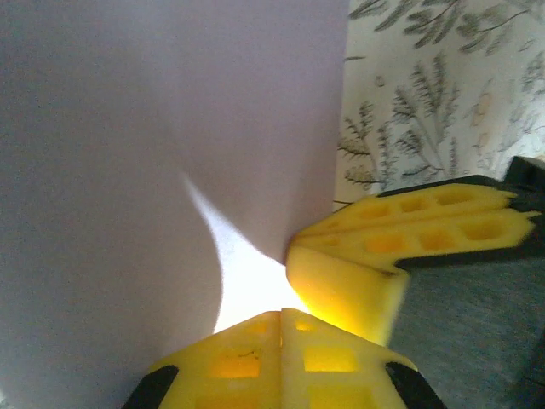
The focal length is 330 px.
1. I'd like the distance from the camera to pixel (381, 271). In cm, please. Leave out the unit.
7.5
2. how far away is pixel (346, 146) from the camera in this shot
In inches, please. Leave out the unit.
4.0
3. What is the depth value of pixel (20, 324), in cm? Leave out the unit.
6.8
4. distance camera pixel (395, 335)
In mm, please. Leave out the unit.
78
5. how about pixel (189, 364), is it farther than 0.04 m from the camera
yes
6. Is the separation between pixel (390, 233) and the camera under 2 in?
no
